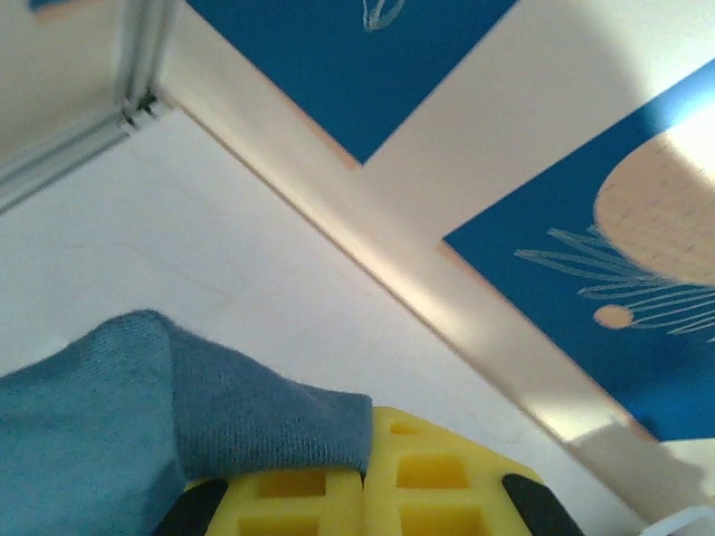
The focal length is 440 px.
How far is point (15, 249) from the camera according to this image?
0.396m

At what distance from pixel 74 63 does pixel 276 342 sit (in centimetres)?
35.2

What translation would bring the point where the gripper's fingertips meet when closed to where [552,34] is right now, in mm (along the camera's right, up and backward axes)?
(145, 211, -235)

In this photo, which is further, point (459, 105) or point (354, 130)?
point (354, 130)

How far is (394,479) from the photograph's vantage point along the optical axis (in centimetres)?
6.5

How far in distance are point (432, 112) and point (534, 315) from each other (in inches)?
10.86

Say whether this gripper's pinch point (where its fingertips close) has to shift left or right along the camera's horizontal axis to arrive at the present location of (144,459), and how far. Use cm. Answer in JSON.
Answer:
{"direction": "left", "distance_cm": 3.9}

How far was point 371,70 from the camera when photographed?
16.22 inches

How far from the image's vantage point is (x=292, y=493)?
0.063 meters

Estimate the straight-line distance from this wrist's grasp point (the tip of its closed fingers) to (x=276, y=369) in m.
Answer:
0.406

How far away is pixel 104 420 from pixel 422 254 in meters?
0.485

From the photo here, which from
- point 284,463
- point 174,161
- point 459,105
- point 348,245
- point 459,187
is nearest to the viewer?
point 284,463

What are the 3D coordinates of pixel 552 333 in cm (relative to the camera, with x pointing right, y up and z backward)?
(23.9, -8.1, -53.7)

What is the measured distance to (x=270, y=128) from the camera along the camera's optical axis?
1.684 feet

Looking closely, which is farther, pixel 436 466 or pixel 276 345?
pixel 276 345

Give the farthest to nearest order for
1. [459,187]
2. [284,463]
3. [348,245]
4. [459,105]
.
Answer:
[348,245] → [459,187] → [459,105] → [284,463]

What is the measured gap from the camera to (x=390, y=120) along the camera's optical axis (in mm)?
437

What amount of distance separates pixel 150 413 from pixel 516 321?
532 millimetres

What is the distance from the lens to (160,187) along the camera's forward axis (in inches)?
19.46

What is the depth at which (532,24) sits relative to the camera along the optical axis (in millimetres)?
330

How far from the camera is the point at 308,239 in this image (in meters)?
0.574

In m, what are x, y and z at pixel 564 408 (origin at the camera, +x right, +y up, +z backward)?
(0.296, -0.201, -0.624)

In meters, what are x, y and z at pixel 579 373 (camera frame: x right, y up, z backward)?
(0.286, -0.137, -0.564)

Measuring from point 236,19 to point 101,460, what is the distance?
18.31 inches

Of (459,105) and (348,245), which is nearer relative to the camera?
(459,105)

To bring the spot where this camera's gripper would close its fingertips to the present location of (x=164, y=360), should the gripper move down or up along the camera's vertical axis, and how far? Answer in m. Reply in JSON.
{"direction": "up", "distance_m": 0.019}

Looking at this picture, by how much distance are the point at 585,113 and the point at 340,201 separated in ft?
0.933
